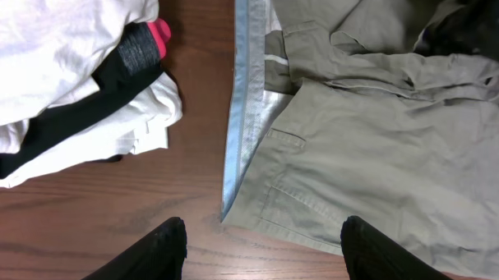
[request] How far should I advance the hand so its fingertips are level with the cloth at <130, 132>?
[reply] 19.7 cm
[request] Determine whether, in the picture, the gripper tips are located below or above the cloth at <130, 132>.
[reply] Below
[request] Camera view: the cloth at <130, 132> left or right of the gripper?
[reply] Left
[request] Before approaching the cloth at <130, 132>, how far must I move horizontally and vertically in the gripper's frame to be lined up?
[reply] 15.1 cm left, 5.5 cm down
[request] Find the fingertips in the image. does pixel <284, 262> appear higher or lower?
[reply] Lower
